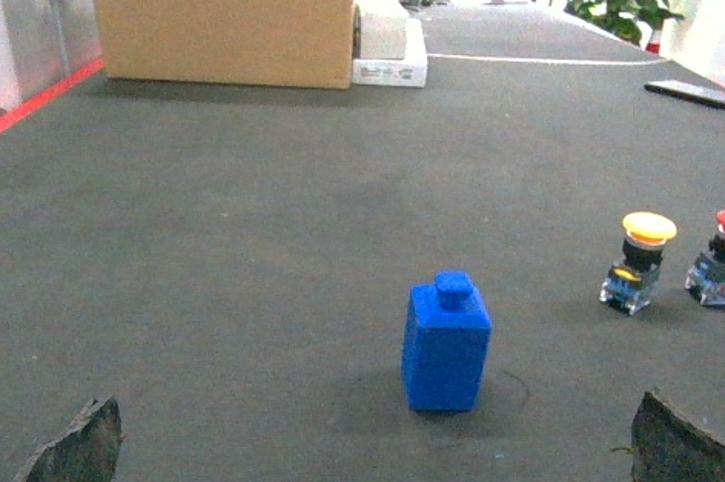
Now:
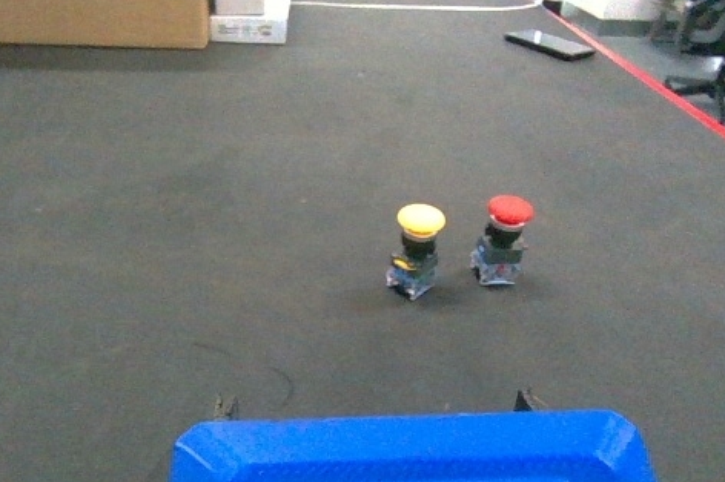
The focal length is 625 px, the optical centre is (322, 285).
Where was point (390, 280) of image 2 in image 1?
[605, 293]
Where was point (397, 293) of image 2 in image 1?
[611, 308]
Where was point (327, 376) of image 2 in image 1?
[562, 381]
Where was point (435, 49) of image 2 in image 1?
[576, 96]
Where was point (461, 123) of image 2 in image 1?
[625, 159]
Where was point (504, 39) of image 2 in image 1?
[644, 88]
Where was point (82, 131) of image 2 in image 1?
[248, 152]
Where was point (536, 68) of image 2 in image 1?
[687, 114]
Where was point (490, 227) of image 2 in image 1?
[717, 241]
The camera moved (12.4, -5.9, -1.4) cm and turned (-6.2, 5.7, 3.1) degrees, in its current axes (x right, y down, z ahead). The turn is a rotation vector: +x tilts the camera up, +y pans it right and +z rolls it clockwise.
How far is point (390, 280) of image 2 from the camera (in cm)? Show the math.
Match in image 1: (605, 293)
Lens distortion: small
Without the rotation = (605, 293) rotated by (6.2, -5.7, -3.1) degrees = (533, 213)
Parallax in x = 533 - 390 = 143 px
Pixels from centre = 533 - 322 = 211 px
Depth = (focal length * move right - pixels from centre * move ahead) / parallax = (625 * 12.4 - 211 * (-1.4)) / 143 = (7750 - (-295.4)) / 143 = 8045.4 / 143 = 56.3 cm
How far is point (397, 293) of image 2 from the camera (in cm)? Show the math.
Match in image 1: (611, 308)
Lens distortion: small
Without the rotation = (611, 308) rotated by (6.2, -5.7, -3.1) degrees = (538, 227)
Parallax in x = 538 - 397 = 141 px
Pixels from centre = 538 - 322 = 216 px
Depth = (focal length * move right - pixels from centre * move ahead) / parallax = (625 * 12.4 - 216 * (-1.4)) / 141 = (7750 - (-302.4)) / 141 = 8052.4 / 141 = 57.1 cm
